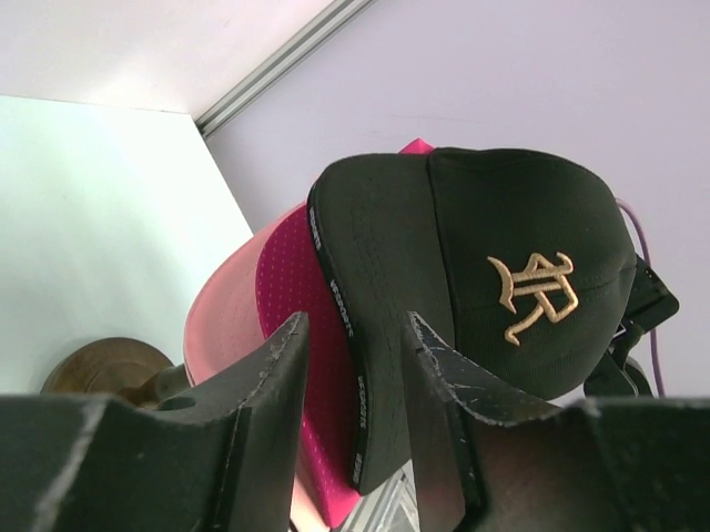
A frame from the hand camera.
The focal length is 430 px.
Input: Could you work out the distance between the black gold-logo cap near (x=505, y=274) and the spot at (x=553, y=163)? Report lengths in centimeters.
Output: 8.1 cm.
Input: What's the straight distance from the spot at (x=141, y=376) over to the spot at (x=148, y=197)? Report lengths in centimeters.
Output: 27.9 cm.
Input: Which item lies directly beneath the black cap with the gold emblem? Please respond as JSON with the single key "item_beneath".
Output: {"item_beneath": "magenta cap"}
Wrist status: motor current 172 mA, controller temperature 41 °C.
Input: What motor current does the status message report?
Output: The reported motor current is 172 mA.
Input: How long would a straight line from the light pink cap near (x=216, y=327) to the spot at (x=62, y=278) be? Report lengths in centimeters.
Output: 39.7 cm.
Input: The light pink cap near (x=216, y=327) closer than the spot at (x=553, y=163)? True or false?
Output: True.
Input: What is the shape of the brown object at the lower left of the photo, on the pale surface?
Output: Round
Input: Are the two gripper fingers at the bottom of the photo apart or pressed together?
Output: Apart
